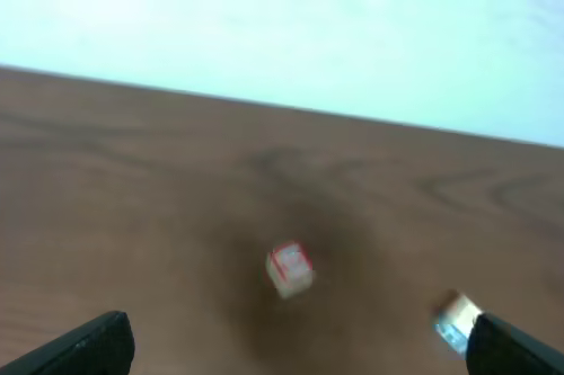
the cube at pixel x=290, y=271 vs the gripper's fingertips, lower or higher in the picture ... Higher.
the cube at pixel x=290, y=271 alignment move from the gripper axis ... 6 mm to the left / 125 mm down.
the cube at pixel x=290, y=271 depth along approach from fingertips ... 194 mm.
